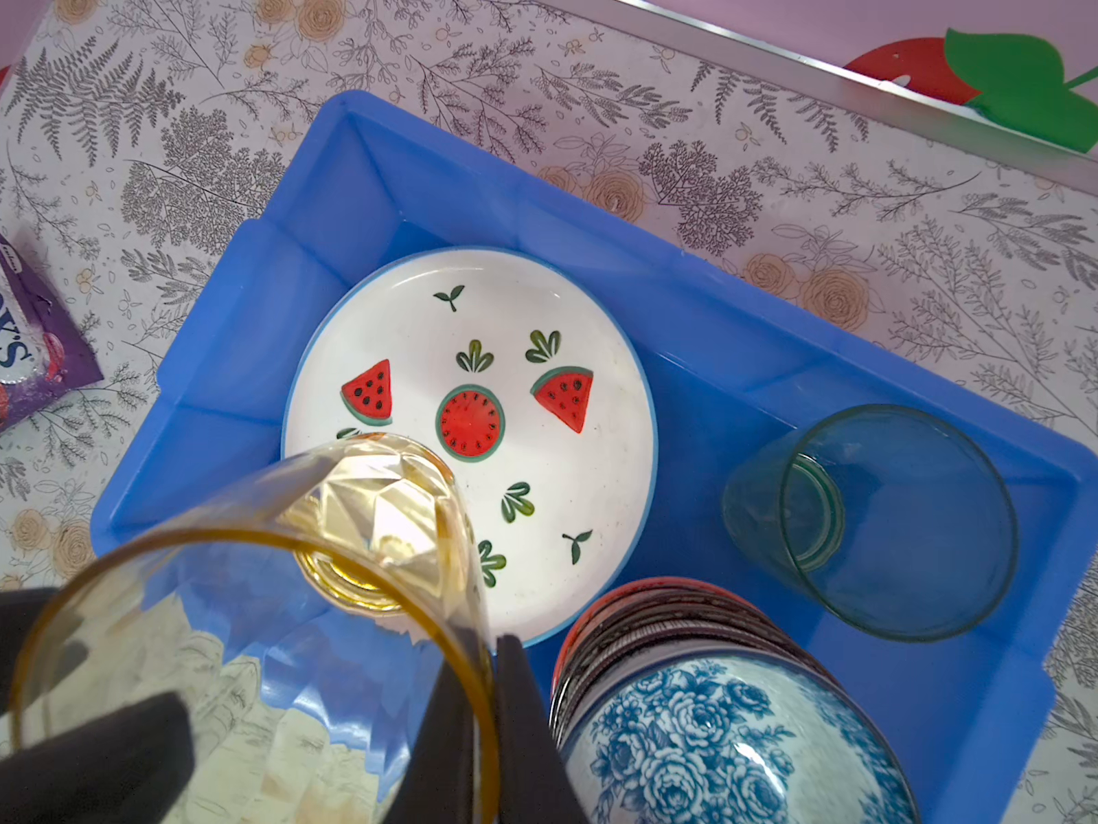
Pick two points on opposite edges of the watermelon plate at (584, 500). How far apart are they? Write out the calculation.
True size ≈ 20.5 cm
Edge pixels: (342, 297), (636, 542)
Size in pixels = sqrt((636 - 342)^2 + (542 - 297)^2) = 383 px
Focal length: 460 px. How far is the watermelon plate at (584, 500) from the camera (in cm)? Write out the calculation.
Distance from the camera = focal length * true size / size in pixels = 460 * 20.5 / 383 = 24.6 cm
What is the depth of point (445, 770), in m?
0.062
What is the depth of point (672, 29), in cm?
32.5
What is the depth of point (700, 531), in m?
0.273
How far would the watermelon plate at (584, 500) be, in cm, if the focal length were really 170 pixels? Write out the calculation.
Distance from the camera = focal length * true size / size in pixels = 170 * 20.5 / 383 = 9.1 cm
